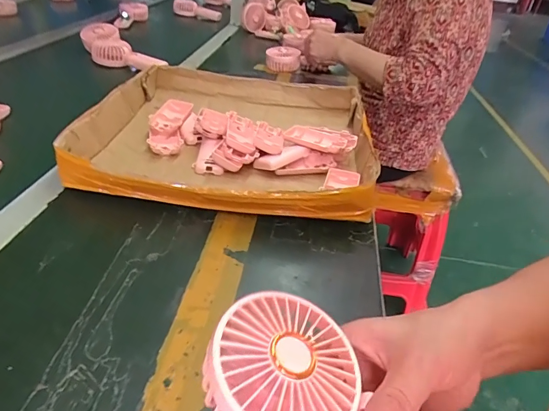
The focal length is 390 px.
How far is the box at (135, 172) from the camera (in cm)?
60.0
